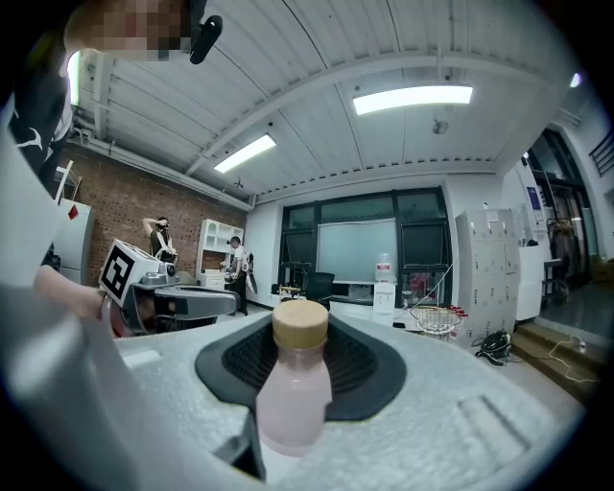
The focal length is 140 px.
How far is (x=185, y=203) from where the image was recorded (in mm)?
2489

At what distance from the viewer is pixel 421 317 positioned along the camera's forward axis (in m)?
1.678

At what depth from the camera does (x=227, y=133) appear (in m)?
1.498

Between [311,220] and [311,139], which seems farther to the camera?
[311,220]

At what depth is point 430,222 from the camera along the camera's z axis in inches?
82.29

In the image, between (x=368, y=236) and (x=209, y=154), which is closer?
(x=209, y=154)

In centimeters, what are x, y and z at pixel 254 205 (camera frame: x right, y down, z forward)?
(-139.3, -104.7, 387.6)

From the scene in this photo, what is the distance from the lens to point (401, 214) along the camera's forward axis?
95.88 inches

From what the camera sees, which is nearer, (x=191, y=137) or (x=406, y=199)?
(x=191, y=137)

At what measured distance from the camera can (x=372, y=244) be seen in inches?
104.13

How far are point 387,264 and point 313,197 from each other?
2091 mm

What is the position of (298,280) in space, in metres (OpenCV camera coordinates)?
(-0.131, 0.844, 3.214)

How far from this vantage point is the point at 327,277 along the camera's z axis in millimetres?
2318

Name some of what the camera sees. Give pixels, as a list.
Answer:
- pale pink bottle (291,399)

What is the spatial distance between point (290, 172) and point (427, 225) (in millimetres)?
2787

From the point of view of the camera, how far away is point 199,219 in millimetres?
2769

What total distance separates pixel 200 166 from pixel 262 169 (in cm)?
129.4

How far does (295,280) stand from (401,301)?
220.2 centimetres
